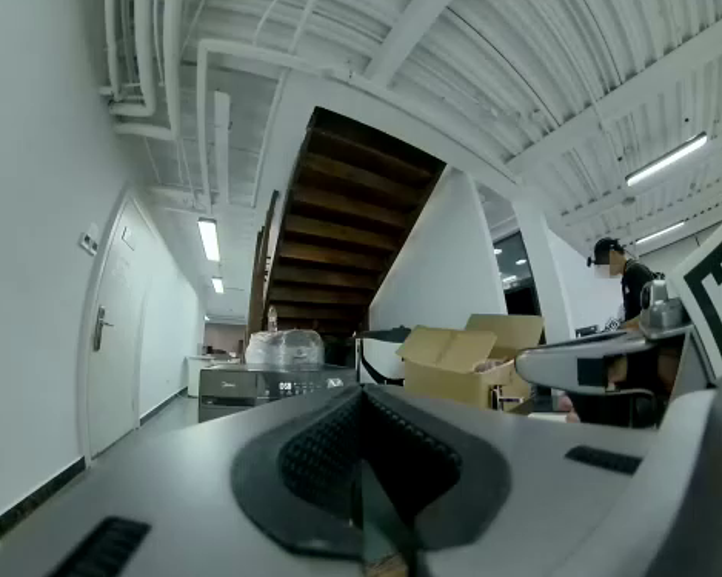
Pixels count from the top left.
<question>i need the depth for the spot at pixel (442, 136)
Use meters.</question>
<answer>Roughly 1.45 m from the viewpoint.</answer>
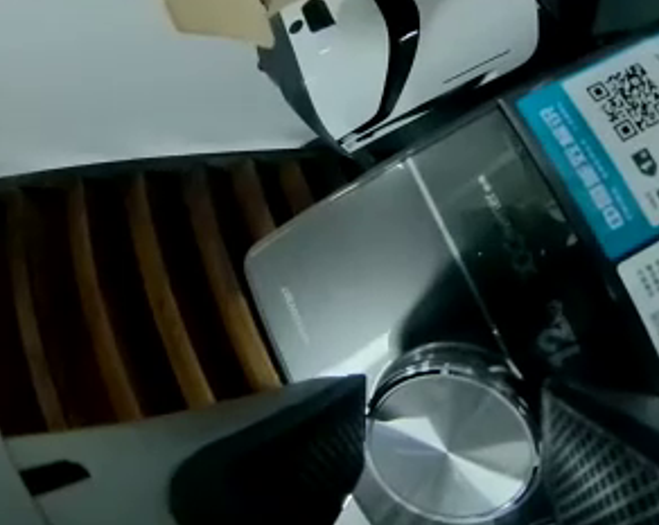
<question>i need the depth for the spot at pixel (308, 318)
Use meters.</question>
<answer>Roughly 0.14 m from the viewpoint.</answer>
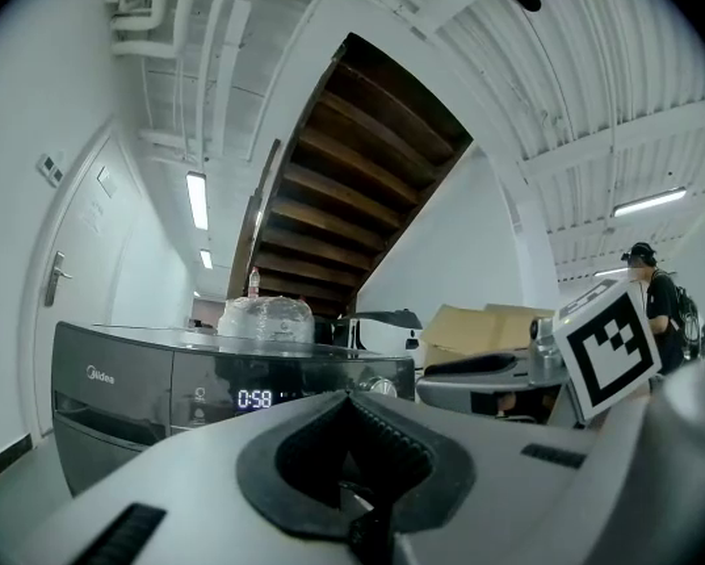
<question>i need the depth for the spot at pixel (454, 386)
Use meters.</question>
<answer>Roughly 0.14 m from the viewpoint.</answer>
